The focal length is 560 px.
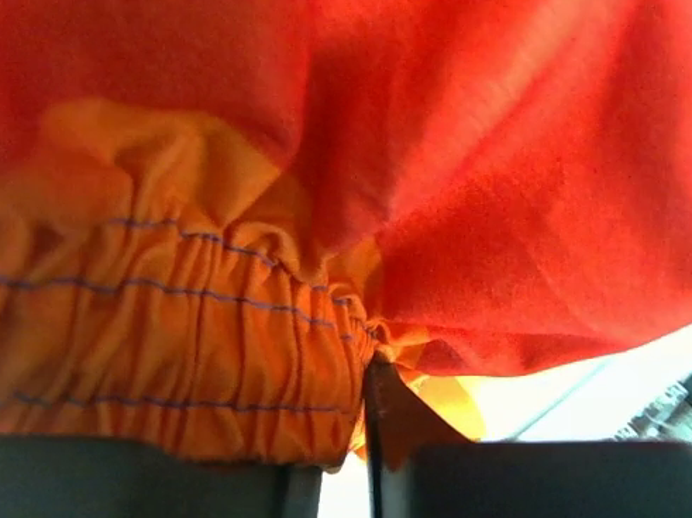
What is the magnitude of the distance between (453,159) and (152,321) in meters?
0.065

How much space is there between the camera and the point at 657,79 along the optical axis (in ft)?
0.411

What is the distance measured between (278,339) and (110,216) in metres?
0.035

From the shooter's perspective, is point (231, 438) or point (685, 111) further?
point (685, 111)

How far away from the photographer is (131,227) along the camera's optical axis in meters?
0.090

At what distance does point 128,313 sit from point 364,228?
47mm

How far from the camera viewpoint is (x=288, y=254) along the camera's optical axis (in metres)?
0.104

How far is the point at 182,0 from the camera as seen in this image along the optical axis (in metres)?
0.084

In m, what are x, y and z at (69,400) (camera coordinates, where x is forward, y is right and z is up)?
(0.085, -0.042, -0.022)

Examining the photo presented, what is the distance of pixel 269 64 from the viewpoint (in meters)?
0.094

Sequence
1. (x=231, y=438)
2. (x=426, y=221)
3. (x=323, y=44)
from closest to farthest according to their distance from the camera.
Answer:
(x=231, y=438) < (x=323, y=44) < (x=426, y=221)

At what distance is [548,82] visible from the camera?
4.62 inches

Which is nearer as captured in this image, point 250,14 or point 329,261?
point 250,14

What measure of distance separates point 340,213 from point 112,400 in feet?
0.172

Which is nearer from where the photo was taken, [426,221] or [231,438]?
[231,438]

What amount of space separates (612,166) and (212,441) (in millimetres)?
110

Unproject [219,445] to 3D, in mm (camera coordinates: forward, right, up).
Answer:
(77, -18, -26)

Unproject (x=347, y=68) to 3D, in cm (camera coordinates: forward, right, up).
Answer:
(10.5, 0.0, 3.6)

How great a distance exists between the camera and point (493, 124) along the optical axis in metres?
0.114

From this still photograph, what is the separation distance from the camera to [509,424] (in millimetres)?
381

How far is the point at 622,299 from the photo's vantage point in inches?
5.52

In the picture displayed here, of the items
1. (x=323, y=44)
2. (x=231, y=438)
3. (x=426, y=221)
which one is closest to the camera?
(x=231, y=438)

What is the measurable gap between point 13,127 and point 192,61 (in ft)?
0.091
